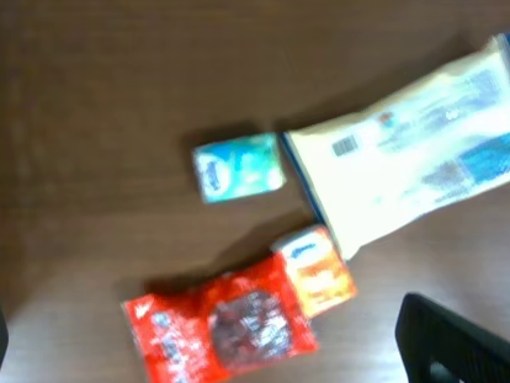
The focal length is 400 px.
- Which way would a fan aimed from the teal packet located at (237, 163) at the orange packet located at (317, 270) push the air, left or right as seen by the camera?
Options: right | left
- right
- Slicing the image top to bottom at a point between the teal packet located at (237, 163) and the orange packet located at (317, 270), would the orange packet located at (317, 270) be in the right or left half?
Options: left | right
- right
